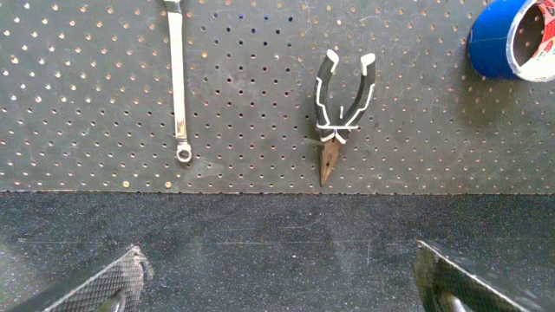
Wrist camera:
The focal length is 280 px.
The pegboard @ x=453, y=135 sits 14 in from the gripper's fingertips.
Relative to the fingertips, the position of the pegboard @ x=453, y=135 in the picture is higher.
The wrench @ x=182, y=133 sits 10 in from the gripper's fingertips.
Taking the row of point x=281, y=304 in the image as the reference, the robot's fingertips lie above it.
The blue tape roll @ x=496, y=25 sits 13 in from the gripper's fingertips.
